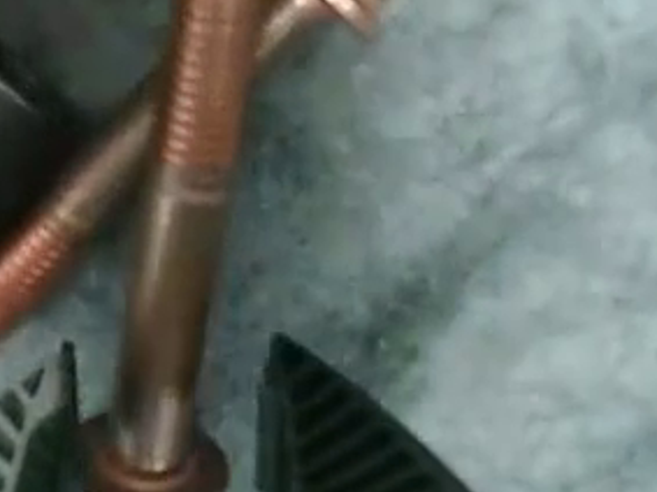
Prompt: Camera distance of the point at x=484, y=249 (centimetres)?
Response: Around 12.6 cm.

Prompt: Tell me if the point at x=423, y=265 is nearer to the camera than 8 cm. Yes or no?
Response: no

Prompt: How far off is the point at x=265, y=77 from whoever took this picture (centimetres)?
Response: Depth: 11.5 cm.

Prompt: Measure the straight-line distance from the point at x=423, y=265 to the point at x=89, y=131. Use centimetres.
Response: roughly 4.3 cm

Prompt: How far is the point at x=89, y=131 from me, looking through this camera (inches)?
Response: 4.8 in.

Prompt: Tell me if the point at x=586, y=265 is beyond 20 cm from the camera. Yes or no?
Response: no

